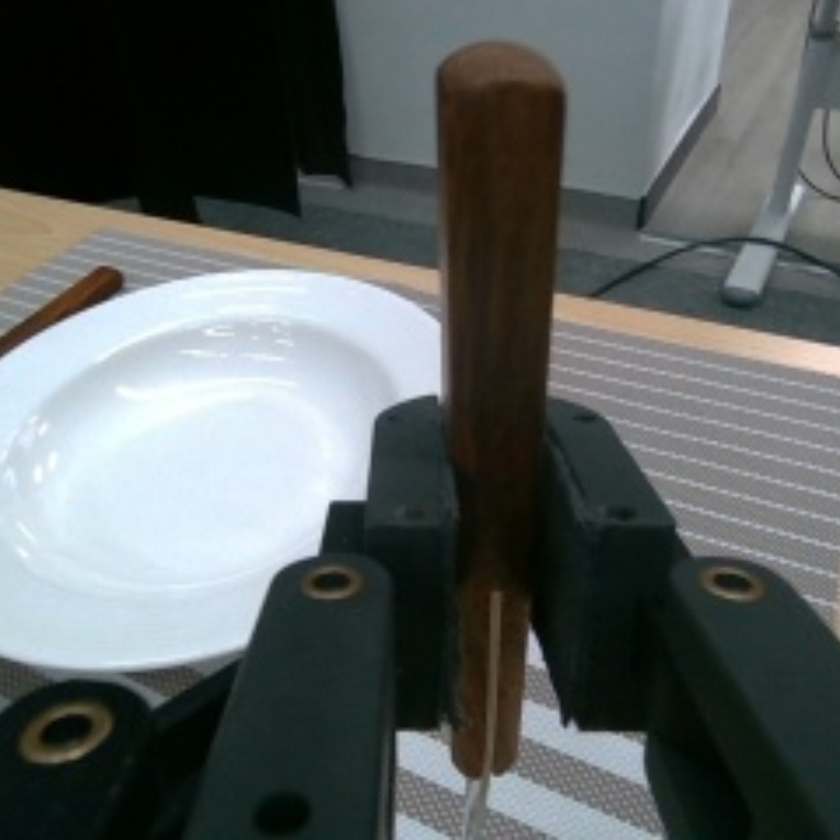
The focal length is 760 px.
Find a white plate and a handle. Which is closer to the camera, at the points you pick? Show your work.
White plate: pixel (127, 470), depth ≈ 30.9 cm
Handle: pixel (498, 89), depth ≈ 6.6 cm
Comparison: 6.6 < 30.9
Closer: handle
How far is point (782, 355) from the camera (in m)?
0.35
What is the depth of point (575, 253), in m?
1.69
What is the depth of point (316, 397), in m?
0.33
